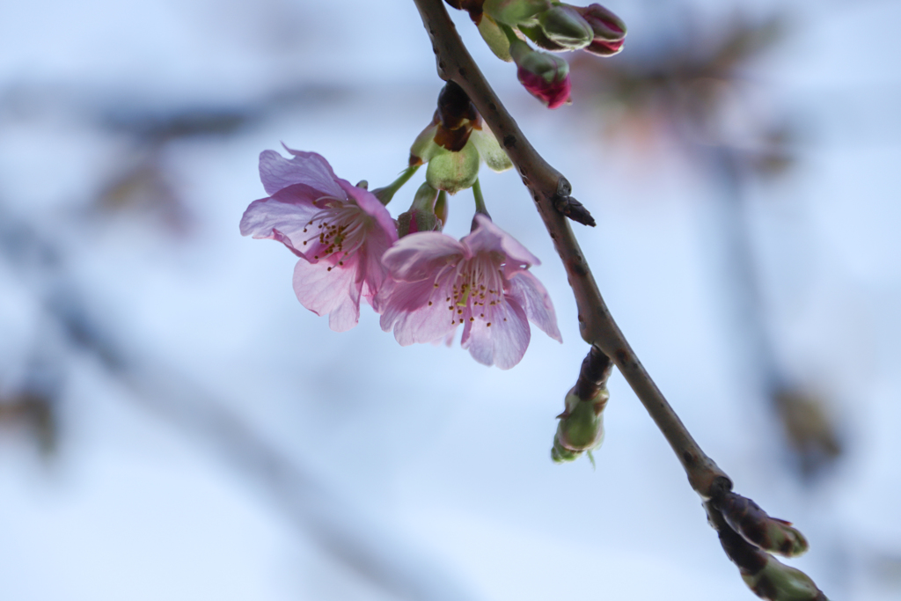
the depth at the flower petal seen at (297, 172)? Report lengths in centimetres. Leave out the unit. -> 11.7
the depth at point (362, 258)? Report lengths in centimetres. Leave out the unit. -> 12.5
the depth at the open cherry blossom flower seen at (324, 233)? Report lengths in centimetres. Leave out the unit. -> 12.7
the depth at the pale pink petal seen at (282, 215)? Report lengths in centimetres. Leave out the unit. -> 12.3
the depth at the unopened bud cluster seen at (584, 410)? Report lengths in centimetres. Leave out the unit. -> 9.6
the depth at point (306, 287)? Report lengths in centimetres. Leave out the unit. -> 12.4
